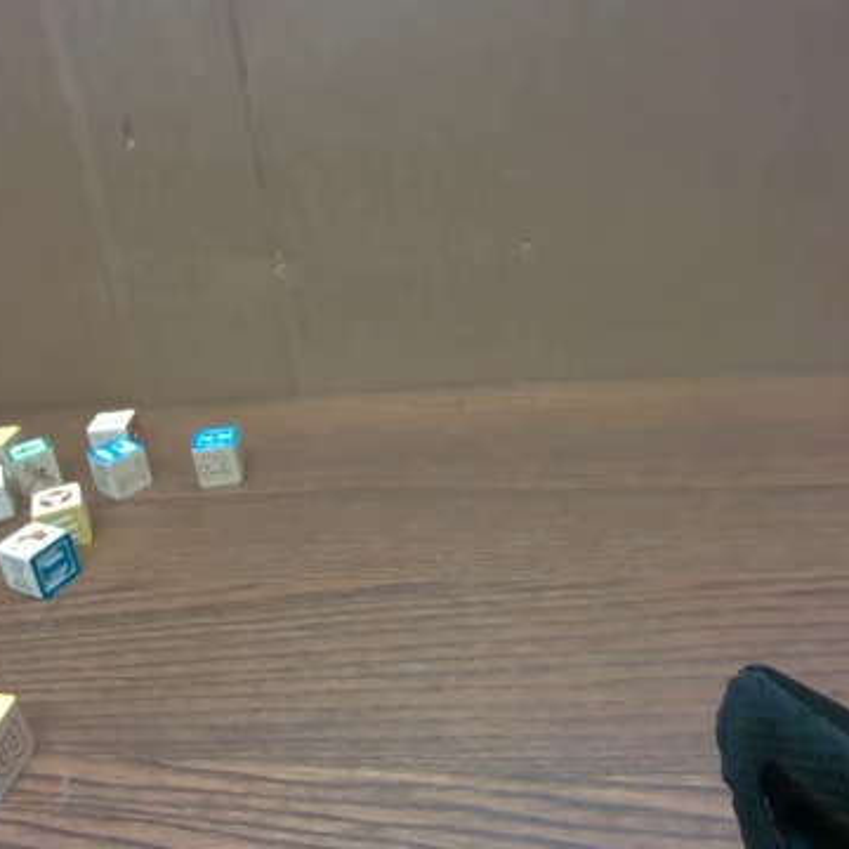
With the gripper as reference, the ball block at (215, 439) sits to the left.
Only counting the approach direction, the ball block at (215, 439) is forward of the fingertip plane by 403 mm.
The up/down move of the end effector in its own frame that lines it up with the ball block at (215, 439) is 160 mm down.
